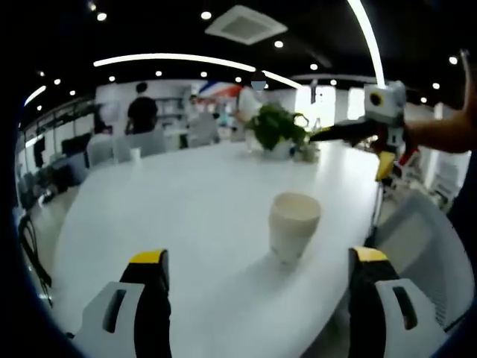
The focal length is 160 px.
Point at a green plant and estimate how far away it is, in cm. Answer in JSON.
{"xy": [273, 126], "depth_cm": 75.5}
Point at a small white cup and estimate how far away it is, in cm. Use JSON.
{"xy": [295, 212], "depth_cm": 23.2}
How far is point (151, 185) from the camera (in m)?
0.506
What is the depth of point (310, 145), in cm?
83.3
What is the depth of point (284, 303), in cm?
17.2
